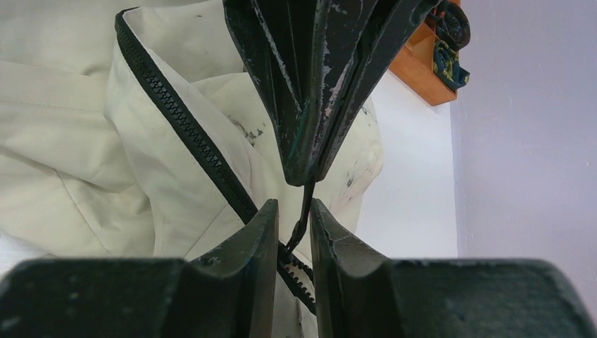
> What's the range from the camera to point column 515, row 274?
3.3 centimeters
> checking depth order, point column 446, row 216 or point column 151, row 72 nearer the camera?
point column 151, row 72
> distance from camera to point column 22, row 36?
19.4 centimeters
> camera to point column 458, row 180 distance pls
62.0 centimeters
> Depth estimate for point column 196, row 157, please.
15.9 centimeters
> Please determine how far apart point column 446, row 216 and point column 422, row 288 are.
60.9 centimeters
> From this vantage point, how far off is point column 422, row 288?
3.2 centimeters
